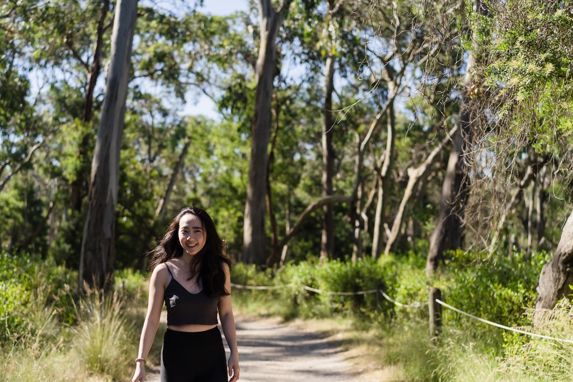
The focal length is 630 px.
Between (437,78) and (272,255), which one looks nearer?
(437,78)

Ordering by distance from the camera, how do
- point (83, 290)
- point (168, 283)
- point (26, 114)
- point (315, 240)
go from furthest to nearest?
1. point (315, 240)
2. point (26, 114)
3. point (83, 290)
4. point (168, 283)

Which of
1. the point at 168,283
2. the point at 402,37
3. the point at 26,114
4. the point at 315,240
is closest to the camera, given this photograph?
the point at 168,283

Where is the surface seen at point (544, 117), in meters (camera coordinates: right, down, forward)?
(2.59, -0.73, 6.27)

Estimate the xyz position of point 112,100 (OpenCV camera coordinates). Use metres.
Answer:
(-3.26, -1.69, 11.73)

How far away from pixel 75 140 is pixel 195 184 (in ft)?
73.5

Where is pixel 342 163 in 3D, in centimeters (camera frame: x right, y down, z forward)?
(365, -182, 4072)

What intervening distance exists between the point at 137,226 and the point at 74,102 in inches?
255

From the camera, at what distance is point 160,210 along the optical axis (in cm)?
3362

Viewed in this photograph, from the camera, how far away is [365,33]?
233 inches

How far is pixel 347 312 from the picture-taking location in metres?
13.8

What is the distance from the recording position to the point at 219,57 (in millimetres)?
26969

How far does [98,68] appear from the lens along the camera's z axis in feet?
80.6

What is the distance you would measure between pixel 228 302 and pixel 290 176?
103ft

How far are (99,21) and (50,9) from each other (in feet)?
7.13

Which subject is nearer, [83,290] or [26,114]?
[83,290]

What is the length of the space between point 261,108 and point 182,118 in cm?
1711

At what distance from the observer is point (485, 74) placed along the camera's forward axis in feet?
21.5

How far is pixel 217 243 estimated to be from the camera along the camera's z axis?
4.10 m

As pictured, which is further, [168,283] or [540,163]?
[540,163]

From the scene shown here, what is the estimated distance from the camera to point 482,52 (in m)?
7.18

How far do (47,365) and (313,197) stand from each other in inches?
1236

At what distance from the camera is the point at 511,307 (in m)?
8.04
